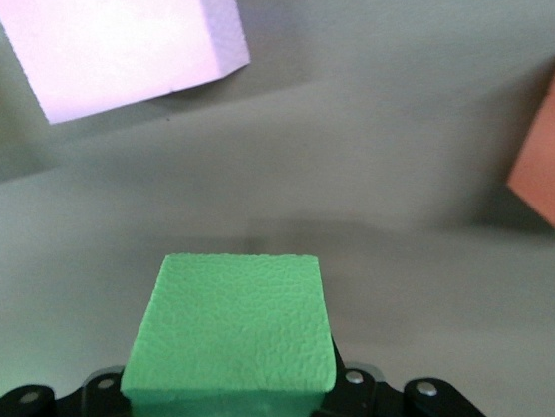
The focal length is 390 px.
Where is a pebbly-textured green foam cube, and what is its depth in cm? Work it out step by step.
Pixel: (234, 323)
Edges: (138, 330), (327, 319)
Apparent size = sqrt((327 - 138)^2 + (330 - 319)^2) = 189 px
Physical size ≈ 5.9 cm
Distance = focal length * physical size / apparent size = 390 * 5.9 / 189 = 12.2 cm
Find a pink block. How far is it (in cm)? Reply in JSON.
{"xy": [108, 32], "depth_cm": 11.1}
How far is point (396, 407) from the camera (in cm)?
10.6
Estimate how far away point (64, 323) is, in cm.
24.3
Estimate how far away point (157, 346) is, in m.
0.114
